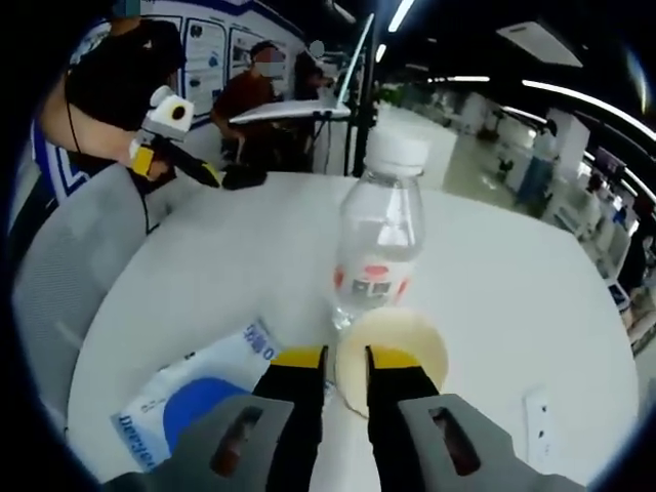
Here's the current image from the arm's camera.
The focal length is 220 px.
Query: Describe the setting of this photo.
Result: It is a large indoor space with bright strip lights, people and posters in the background.
Query: the spot at pixel 436,105 further than 1500 mm from cam
Result: yep
Query: How much distance lies between the spot at pixel 390,153 and the spot at pixel 433,365, point to point in mm? A rough figure will do.
Result: 120 mm
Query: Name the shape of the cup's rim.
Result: Round
Query: What's the camera's distance to the white table located at 513,278 in mm? A rough figure will do.
Result: 277 mm
Query: The pale cream paper cup located at 412,331 is how far from the camera in mm? A rough figure will do.
Result: 128 mm
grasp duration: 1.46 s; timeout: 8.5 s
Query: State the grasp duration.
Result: 1.46 s
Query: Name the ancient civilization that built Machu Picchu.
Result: Machu Picchu was built by the Inca.
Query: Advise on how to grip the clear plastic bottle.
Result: Grip it gently around the body, without squeezing hard enough to crush the thin plastic.
